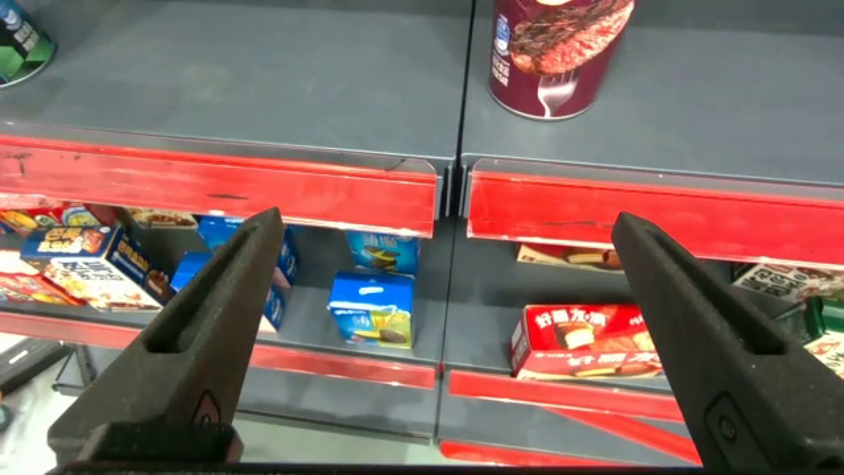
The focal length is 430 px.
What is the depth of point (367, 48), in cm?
31.0
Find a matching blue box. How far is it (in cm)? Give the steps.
Position in the image: (371, 298)
Endpoints: (328, 307), (410, 312)
Span in pixels = sqrt((410 - 328)^2 + (312 - 307)^2) = 82 px
Real span: about 9.8 cm
Distance from the camera = focal length * real span / span in pixels = 430 * 9.8 / 82 = 51.4 cm
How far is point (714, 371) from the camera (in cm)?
8.1
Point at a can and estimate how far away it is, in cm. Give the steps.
Position in the image: (555, 34)
Endpoints: (491, 60), (609, 60)
Span in pixels = 609 - 491 = 118 px
Real span: about 6.8 cm
Distance from the camera = focal length * real span / span in pixels = 430 * 6.8 / 118 = 24.8 cm
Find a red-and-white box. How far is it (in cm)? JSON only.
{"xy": [575, 341], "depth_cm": 50.7}
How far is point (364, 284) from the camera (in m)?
0.525
